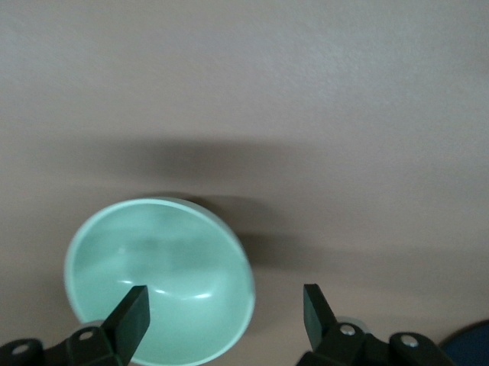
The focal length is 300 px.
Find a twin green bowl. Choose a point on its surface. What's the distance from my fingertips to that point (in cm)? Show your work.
Where the fingertips would meet: at (226, 291), depth ~ 16.4 cm
Twin green bowl: at (169, 245), depth ~ 24.9 cm
Ahead = object depth - fingertip depth = 24.9 - 16.4 = 8.5 cm
Right of the fingertips ~ -5.4 cm
Down from the fingertips ~ -0.8 cm
Total distance = sqrt(ahead**2 + right**2 + down**2) = sqrt(8.5**2 + (-5.4)**2 + (-0.8)**2) = 10.1 cm
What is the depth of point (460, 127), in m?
0.21
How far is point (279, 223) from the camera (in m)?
0.24
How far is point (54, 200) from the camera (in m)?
0.25
